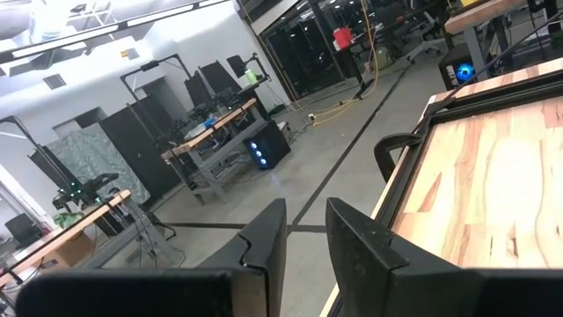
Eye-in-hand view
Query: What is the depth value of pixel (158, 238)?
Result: 2.79 m
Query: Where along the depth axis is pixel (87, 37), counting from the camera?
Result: 3.16 m
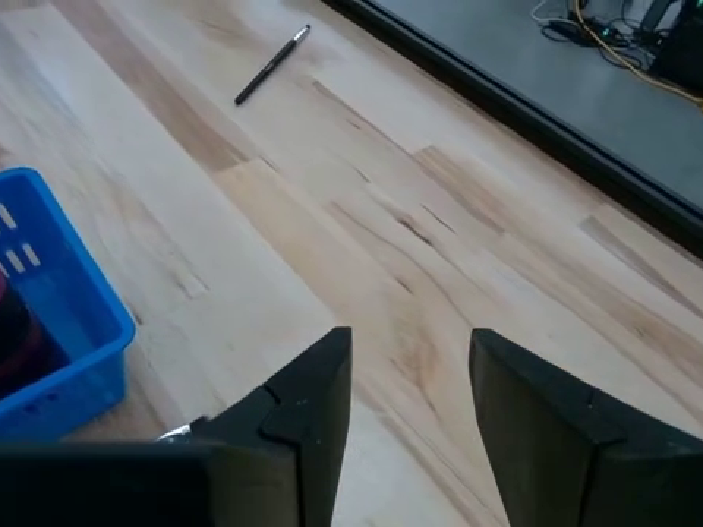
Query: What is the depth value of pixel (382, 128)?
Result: 0.37 m
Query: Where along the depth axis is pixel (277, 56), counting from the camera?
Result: 0.41 m
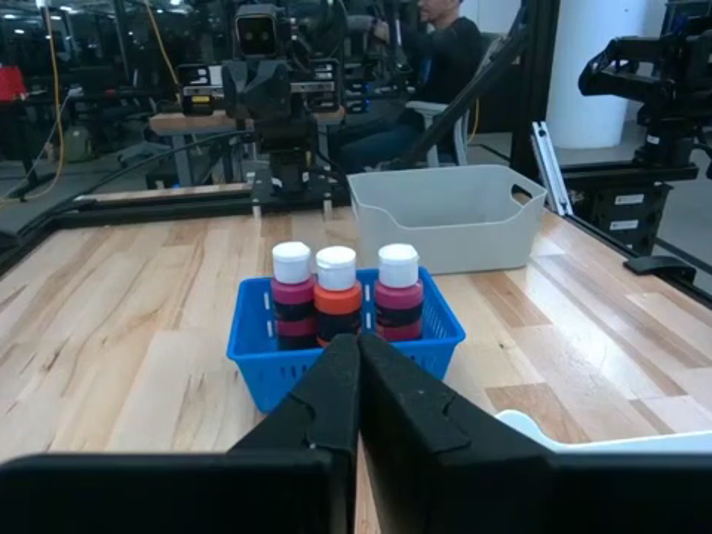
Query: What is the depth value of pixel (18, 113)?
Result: 3.73 m
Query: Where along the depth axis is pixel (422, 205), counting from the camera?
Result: 0.62 m
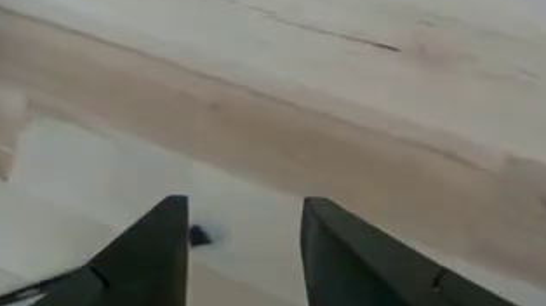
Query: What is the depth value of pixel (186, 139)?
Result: 0.23 m
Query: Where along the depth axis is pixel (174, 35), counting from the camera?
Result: 0.23 m
